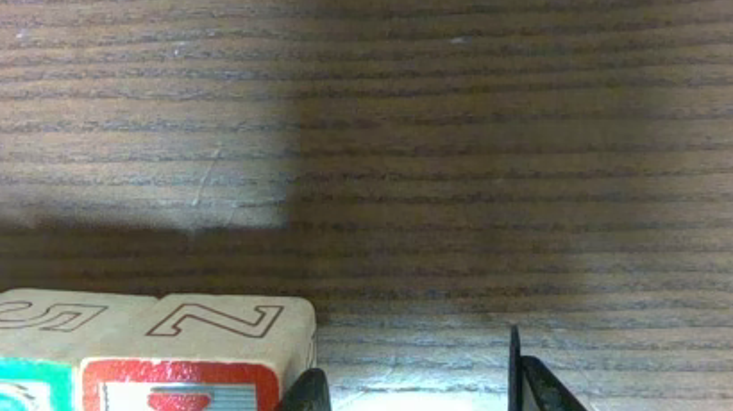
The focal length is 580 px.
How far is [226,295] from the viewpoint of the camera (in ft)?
0.377

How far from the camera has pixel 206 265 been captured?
114mm

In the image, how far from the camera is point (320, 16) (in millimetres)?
106

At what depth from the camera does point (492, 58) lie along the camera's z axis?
0.104 metres

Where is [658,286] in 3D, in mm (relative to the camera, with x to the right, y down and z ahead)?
(57, 16, 108)

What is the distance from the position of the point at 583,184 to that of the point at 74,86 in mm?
97

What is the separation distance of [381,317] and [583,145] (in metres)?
0.050

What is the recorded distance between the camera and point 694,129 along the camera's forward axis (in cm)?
10.3

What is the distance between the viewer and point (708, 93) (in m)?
0.102

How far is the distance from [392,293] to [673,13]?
0.073 metres

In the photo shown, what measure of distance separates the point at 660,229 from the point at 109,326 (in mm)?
100

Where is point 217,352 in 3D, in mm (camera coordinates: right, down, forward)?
(-22, 22, 88)

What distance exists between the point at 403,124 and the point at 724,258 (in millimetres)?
67

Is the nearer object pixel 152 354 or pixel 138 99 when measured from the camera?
pixel 152 354

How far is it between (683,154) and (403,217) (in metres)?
0.054

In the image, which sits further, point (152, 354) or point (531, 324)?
point (531, 324)

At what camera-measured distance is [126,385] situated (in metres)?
0.087

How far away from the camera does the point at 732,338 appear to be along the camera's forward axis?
0.108 m

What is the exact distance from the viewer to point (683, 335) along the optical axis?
10.9cm

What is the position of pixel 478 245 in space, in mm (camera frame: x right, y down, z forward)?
(22, 8, 110)

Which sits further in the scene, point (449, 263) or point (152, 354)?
point (449, 263)
